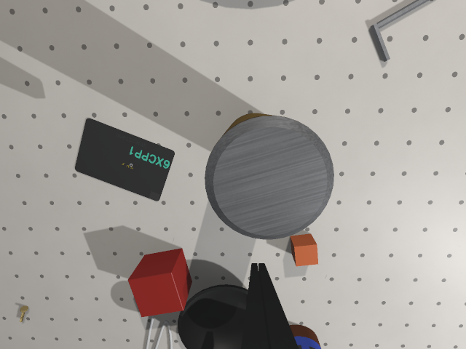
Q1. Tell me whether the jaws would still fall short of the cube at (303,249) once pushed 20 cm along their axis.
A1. no

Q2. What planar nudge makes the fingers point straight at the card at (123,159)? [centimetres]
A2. Translate 11.8 cm left and 3.1 cm up.

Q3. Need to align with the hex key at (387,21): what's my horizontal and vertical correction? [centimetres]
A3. The move is 10.8 cm right and 14.4 cm up.

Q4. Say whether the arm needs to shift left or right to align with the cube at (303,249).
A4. Should be right.

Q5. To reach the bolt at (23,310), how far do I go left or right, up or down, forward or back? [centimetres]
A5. Move the gripper 24.8 cm left, 14.0 cm down and 11.7 cm forward.

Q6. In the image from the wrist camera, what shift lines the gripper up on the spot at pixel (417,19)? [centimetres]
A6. That's 13.4 cm right and 14.7 cm up.

